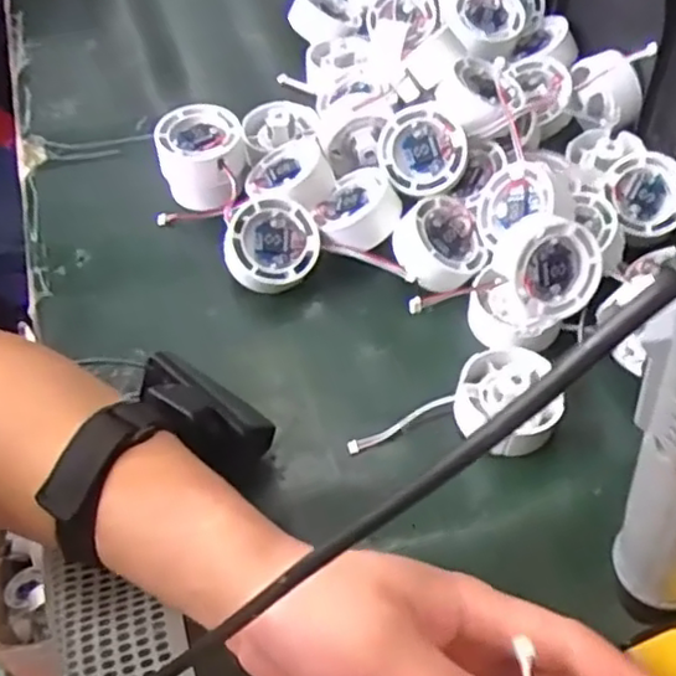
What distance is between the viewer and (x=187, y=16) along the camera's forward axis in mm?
802

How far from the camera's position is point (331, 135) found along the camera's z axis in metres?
0.511

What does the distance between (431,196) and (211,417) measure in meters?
0.196

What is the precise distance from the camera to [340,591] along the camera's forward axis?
0.254m

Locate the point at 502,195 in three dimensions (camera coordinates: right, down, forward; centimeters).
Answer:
(9.8, -8.5, 45.4)

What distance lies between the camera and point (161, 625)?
0.337 metres

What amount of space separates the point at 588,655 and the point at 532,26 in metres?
0.479

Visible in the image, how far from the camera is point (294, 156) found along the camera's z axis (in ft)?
1.649

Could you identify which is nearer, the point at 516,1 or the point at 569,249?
the point at 569,249

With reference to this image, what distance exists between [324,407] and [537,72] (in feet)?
0.962

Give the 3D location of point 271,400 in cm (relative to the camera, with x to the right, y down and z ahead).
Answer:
(-3.7, 3.4, 42.5)

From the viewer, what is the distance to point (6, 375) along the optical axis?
35.5 centimetres

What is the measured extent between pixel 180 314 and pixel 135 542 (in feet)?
0.572

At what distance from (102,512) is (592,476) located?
0.245 metres

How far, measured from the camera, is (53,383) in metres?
0.359

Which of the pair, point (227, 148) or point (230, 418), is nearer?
point (230, 418)

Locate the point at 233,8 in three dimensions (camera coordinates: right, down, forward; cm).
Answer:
(-10.4, -32.8, 75.7)

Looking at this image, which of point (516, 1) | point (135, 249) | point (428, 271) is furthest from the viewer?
point (516, 1)

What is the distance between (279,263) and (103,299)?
0.108 metres

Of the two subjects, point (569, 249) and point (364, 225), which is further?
point (364, 225)

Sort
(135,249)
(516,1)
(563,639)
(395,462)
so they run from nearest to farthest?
1. (563,639)
2. (395,462)
3. (135,249)
4. (516,1)

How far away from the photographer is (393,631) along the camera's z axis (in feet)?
0.807

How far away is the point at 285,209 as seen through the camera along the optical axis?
457 mm
